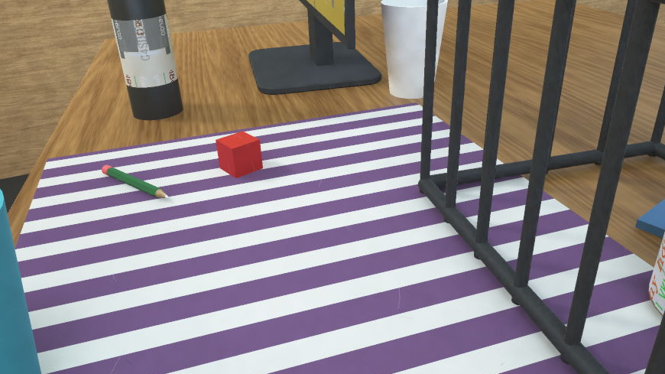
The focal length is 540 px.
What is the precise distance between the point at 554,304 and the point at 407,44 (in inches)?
15.30

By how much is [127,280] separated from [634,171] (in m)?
0.424

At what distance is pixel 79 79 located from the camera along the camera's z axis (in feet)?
8.606

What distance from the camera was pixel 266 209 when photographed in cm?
43.5

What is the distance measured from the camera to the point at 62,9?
2.470 meters

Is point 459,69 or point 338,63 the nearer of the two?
point 459,69

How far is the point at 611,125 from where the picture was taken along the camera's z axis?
22.3 centimetres

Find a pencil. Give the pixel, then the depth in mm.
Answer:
[134, 182], 472 mm

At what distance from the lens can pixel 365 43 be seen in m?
0.925

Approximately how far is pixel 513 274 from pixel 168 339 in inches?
8.18

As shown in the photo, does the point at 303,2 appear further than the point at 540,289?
Yes

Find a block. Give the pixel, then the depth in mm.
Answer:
(239, 154), 480 mm

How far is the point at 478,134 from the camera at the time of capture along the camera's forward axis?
0.557 m

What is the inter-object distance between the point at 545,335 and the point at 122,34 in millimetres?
520

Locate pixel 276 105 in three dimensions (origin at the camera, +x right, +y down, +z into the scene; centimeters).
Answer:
(-7.0, -10.1, 66.4)

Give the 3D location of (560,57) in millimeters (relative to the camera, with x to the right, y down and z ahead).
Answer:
(107, -61, 253)

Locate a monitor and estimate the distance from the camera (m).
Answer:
(320,63), 0.776 m

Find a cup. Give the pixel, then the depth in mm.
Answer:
[408,42], 626 mm

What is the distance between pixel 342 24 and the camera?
1.746 ft

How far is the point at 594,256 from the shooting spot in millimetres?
249

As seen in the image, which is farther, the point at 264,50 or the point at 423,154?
the point at 264,50
